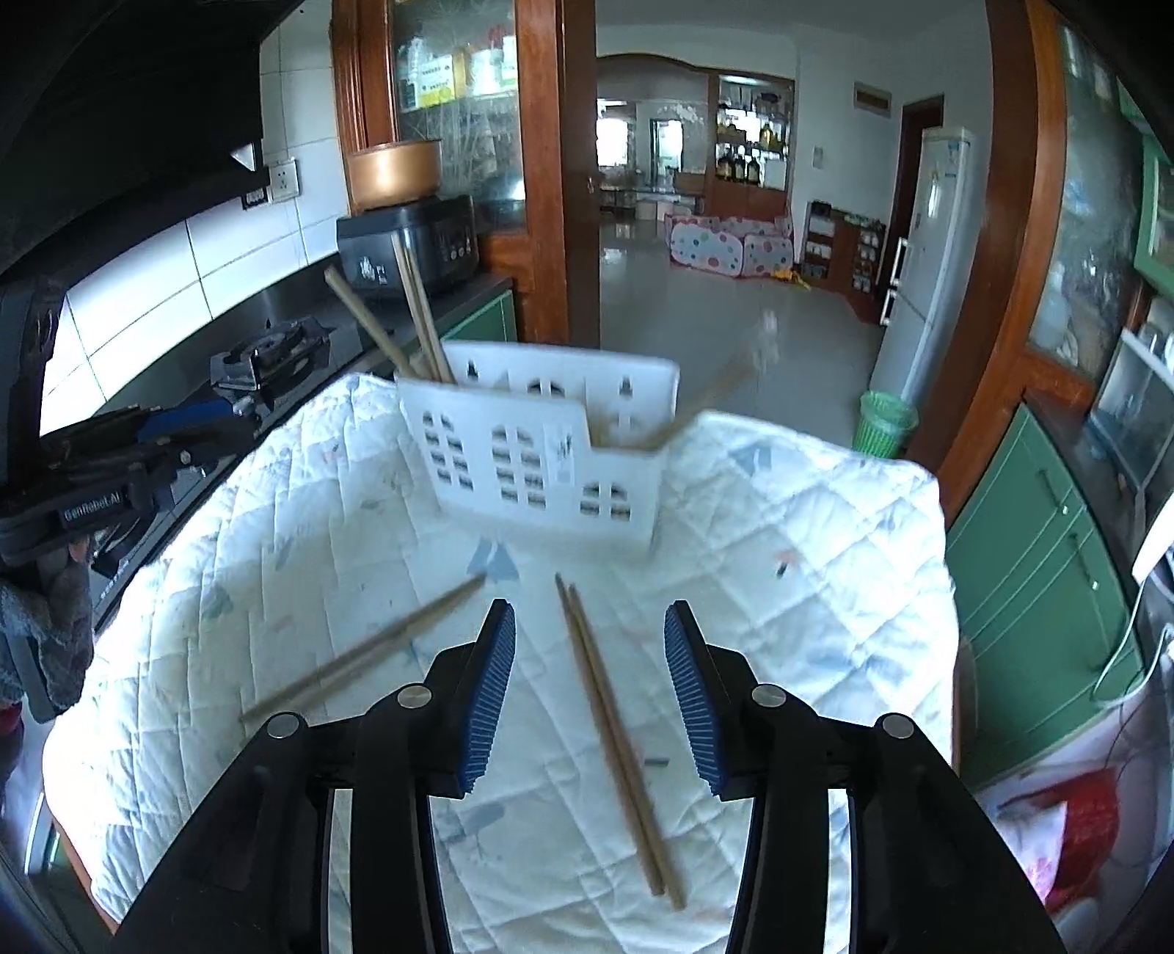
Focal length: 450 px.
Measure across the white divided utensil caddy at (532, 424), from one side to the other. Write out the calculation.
True span ≈ 13.9 cm
Edge pixels: (518, 526), (543, 345)
Span in the image = √((543 − 518)² + (526 − 345)²) = 183 px
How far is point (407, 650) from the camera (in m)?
0.298
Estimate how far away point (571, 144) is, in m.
0.819
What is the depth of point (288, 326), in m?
0.742
